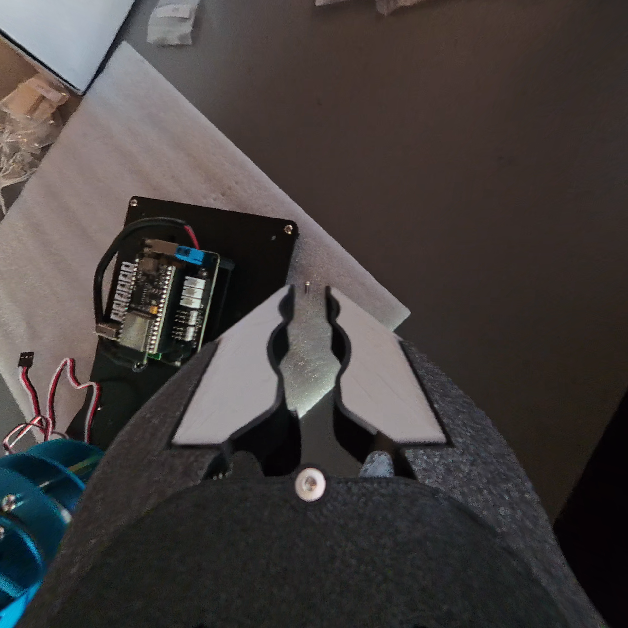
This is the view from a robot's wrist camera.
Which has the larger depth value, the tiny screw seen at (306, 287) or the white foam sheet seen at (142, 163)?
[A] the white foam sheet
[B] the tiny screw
A

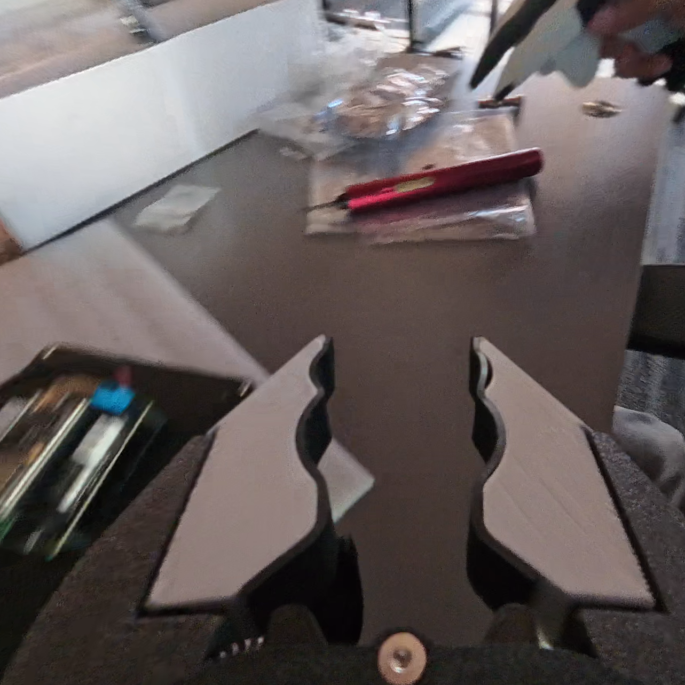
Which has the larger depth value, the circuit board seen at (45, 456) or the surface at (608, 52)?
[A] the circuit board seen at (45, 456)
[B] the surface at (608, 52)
B

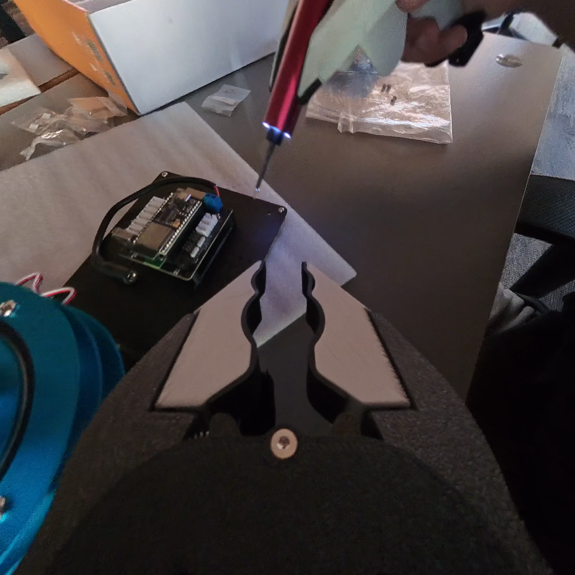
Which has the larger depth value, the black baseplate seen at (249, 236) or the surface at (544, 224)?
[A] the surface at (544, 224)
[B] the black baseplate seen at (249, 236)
A

